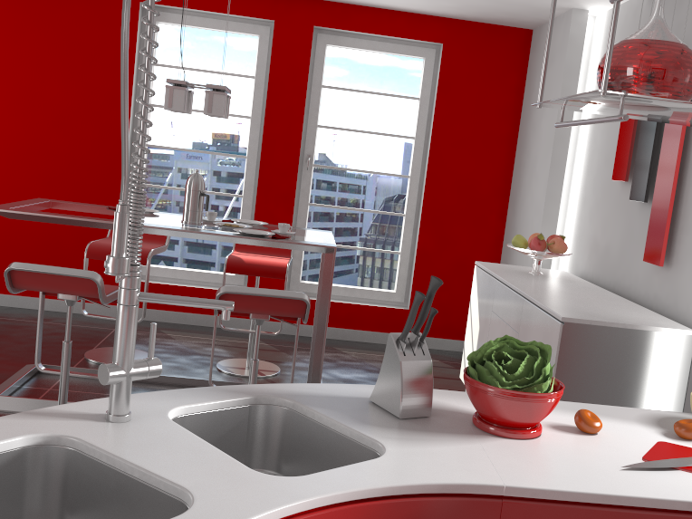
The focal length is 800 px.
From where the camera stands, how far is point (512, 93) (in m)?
6.25

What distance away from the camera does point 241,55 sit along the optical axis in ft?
20.5

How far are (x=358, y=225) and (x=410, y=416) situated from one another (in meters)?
4.69

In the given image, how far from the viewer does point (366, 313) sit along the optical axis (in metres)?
6.43

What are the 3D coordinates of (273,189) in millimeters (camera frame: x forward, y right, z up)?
(6264, -558, 542)

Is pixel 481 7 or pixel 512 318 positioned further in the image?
pixel 481 7

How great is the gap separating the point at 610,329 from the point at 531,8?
2840mm

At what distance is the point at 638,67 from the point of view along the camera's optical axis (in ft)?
5.26

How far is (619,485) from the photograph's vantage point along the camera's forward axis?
1550 mm

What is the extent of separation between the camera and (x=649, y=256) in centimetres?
403

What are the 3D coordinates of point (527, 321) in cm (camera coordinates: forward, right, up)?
(392, 89, -30)

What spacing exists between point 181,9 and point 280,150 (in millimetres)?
1293

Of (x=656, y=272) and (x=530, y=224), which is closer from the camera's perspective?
(x=656, y=272)

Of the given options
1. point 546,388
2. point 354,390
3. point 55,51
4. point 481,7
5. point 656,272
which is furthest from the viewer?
point 55,51

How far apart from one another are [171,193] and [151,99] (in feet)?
2.42

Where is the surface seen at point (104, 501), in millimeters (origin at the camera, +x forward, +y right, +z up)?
(1441, -427, -428)

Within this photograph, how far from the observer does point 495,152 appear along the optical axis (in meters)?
6.31

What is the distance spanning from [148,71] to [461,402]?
1.07 meters

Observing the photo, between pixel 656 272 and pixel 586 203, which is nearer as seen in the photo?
pixel 656 272

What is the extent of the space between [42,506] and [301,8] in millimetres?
5164

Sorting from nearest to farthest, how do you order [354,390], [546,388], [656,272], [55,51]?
[546,388] < [354,390] < [656,272] < [55,51]

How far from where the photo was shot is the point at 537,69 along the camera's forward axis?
5.95 meters

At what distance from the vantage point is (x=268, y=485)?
1372 mm
